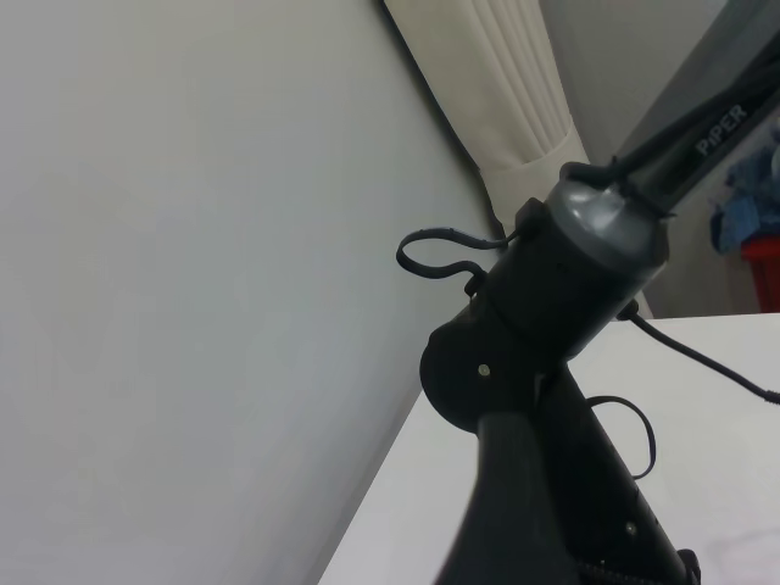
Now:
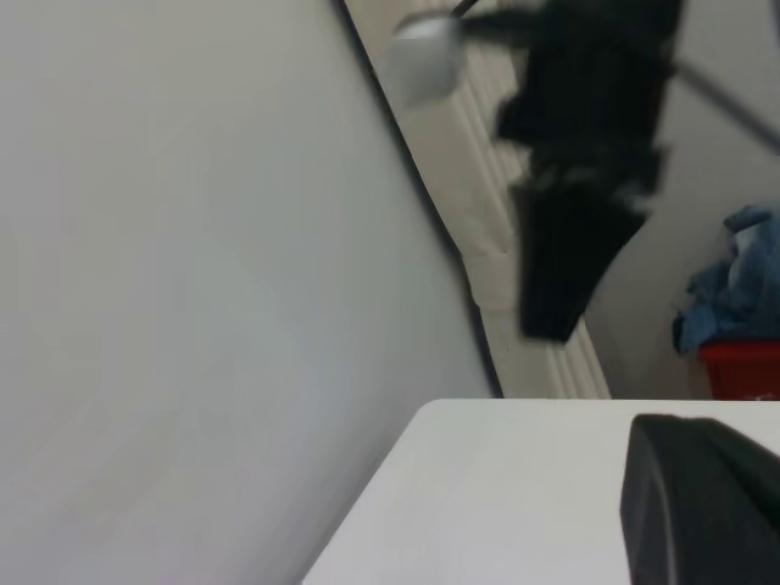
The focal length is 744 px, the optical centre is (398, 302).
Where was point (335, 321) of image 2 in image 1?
[351, 259]
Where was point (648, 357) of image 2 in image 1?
[684, 258]
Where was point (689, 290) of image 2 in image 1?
[727, 183]
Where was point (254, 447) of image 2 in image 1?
[279, 406]
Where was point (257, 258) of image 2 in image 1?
[259, 202]
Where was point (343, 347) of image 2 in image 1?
[362, 287]
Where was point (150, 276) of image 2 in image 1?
[142, 236]
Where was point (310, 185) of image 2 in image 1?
[308, 111]
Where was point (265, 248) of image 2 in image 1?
[266, 188]
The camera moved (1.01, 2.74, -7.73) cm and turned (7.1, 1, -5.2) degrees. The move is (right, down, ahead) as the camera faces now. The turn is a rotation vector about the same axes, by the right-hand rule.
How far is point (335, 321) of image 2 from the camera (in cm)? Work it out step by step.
In image 1: (351, 259)
Lens distortion: small
Corrected for the turn = (351, 259) rotated by (-7.1, -1, 5.2) degrees = (338, 347)
Shift in y = 347 - 321 = 26 px
Pixels from centre = 347 - 302 = 45 px
Depth = (focal length · move down - pixels from centre · move ahead) / shift = (744 · 2.74 - 45 · (-7.73)) / 26 = (2038.56 - (-347.85)) / 26 = 2386.41 / 26 = 91.8 cm
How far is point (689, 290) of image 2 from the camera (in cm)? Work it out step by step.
In image 1: (727, 183)
Lens distortion: small
Corrected for the turn = (727, 183) rotated by (-7.1, -1, 5.2) degrees = (714, 306)
Shift in x = 714 - 689 = 25 px
Pixels from centre = 714 - 398 = 316 px
Depth = (focal length · move right - pixels from centre · move ahead) / shift = (744 · 1.01 - 316 · (-7.73)) / 25 = (751.44 - (-2442.68)) / 25 = 3194.12 / 25 = 127.8 cm
